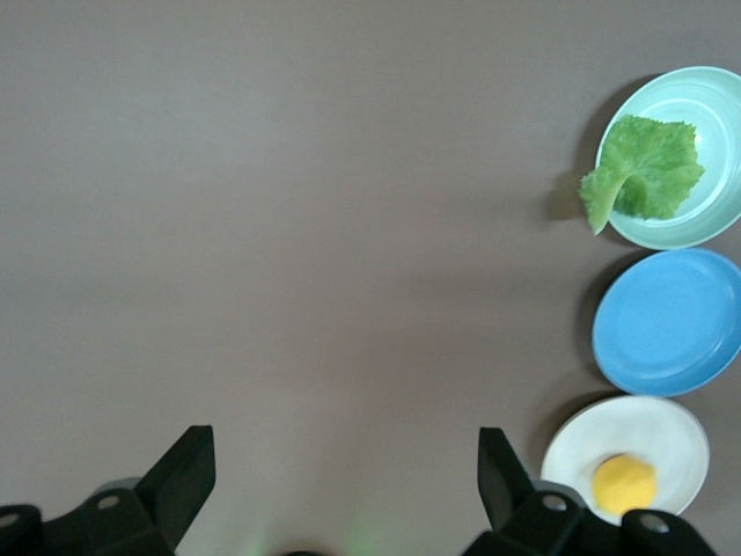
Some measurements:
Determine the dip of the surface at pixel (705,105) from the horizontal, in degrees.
19 deg
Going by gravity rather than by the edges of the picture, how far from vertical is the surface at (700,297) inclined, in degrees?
88 deg
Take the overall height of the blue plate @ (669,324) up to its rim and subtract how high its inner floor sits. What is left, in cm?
1.3 cm
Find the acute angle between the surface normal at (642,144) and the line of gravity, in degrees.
19 deg
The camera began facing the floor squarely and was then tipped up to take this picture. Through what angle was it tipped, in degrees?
15 deg
